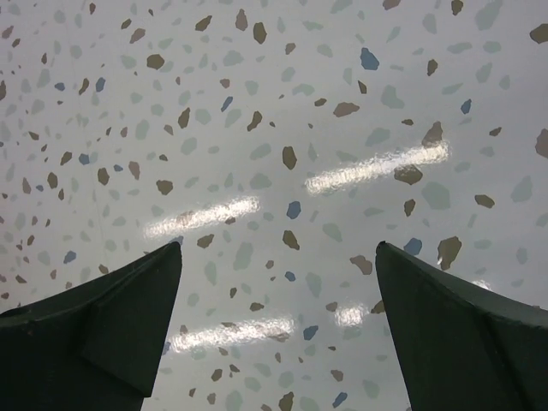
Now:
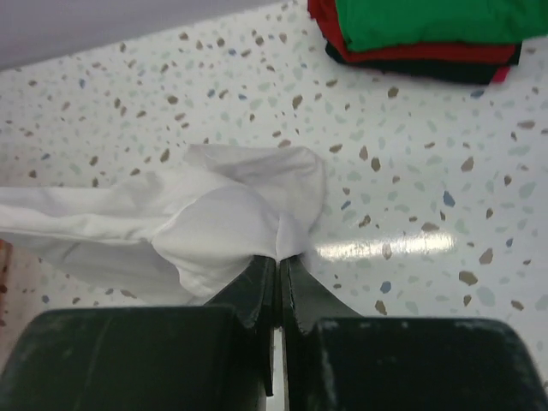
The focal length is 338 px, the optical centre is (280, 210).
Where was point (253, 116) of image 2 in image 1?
[93, 6]
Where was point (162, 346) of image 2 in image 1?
on the gripper
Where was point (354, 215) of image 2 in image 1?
[240, 115]
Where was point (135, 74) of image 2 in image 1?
out of view
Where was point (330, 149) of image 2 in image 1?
[197, 26]
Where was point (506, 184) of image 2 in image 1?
[455, 13]
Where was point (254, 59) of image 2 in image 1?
out of view
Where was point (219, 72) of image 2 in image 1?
out of view
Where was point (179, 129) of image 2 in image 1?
[10, 50]
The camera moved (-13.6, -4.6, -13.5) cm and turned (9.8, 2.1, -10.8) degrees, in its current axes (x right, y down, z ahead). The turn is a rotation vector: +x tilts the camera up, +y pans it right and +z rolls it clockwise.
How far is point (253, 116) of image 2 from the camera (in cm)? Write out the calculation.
In image 1: (93, 6)
Lens distortion: small
Corrected for the turn = (93, 6) rotated by (-9.8, -2.1, 10.8) degrees = (128, 46)
Shift in x = 128 − 253 = -125 px
Pixels from centre = 128 − 280 = -152 px
Depth = (focal length × move right − pixels from centre × move ahead) / shift = (338 × (-13.6) − (-152) × (-13.5)) / (-125) = (-4596.8 − 2052) / (-125) = -6648.8 / (-125) = 53.2 cm
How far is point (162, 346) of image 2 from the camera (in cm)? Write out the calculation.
In image 1: it moves with the camera, so can't triangulate
Depth by eye ≈ 3.1 cm
